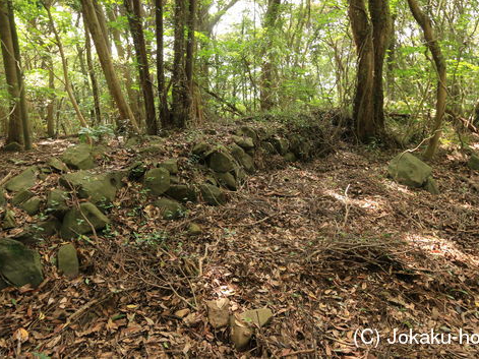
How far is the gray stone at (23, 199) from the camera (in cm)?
371.7
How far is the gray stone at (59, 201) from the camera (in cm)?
354.3
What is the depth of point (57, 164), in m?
4.438
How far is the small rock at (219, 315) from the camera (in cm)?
271.5
